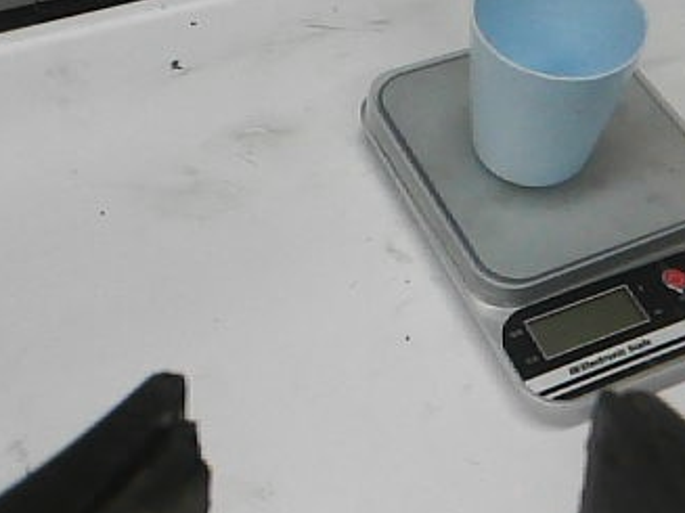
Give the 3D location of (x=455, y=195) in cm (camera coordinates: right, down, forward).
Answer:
(5.3, -2.8, 47.4)

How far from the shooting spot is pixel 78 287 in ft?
1.595

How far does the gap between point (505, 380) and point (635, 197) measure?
10.7 centimetres

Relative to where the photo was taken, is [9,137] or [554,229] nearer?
[554,229]

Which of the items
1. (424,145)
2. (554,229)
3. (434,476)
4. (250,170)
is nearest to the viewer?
(434,476)

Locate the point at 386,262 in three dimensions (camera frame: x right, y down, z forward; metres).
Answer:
(0.021, 0.003, 0.496)

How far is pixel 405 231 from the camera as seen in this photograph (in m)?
0.509

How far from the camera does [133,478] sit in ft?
0.316

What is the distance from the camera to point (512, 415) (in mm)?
447

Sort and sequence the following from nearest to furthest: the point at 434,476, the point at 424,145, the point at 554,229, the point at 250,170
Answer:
the point at 434,476 < the point at 554,229 < the point at 424,145 < the point at 250,170

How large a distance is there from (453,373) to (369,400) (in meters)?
0.040

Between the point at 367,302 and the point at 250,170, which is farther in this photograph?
the point at 250,170

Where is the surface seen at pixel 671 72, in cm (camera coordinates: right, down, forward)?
(19.0, -10.7, 58.1)

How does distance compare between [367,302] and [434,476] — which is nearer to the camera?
[434,476]

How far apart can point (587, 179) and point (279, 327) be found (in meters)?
0.161

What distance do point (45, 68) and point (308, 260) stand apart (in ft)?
0.640

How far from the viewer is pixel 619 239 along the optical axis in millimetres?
462

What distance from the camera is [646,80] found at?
52.5 cm

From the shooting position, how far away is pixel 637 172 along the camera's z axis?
1.591ft

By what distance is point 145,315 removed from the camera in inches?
18.79

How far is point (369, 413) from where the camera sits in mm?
447

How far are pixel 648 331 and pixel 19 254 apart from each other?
0.293m

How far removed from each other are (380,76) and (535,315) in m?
0.151
